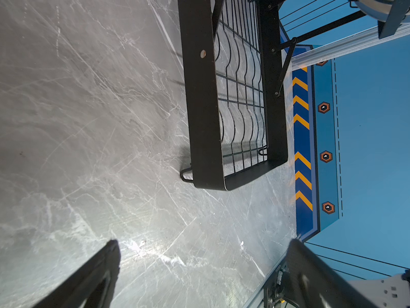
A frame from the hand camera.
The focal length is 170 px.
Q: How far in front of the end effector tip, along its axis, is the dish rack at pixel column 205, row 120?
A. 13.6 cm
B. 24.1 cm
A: A
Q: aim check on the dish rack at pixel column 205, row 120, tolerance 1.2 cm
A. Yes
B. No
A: B
